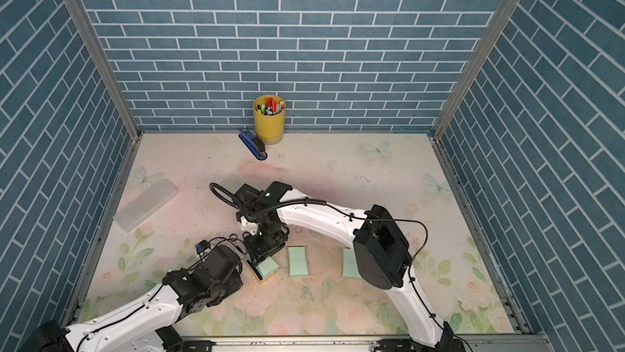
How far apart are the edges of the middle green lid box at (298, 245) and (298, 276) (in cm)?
8.6
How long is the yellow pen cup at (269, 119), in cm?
18.4
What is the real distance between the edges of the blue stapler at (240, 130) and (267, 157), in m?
0.148
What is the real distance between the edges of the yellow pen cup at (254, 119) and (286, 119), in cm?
10.9
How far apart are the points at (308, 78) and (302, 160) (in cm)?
28.8
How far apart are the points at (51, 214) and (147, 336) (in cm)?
42.4
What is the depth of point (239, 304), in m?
0.840
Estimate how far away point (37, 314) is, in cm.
75.5
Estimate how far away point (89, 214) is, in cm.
97.4
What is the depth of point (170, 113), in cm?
121.2
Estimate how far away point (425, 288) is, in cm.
86.3
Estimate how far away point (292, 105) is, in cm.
118.7
